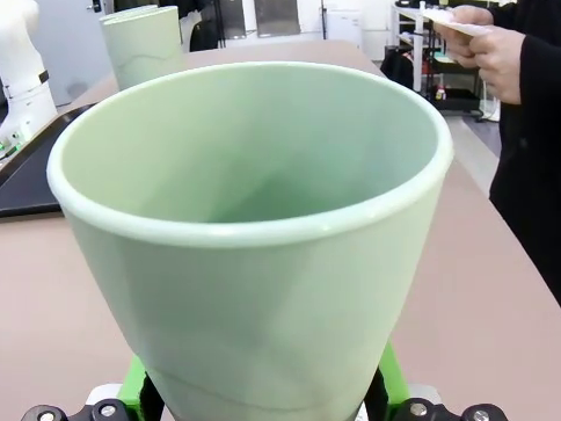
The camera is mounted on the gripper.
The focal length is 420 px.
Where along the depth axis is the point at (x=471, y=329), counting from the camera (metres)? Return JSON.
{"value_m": 0.231}

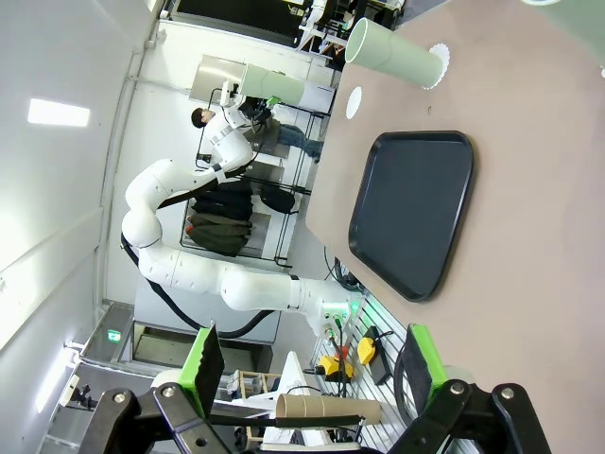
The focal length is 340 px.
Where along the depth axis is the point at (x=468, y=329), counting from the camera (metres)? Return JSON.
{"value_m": 0.383}

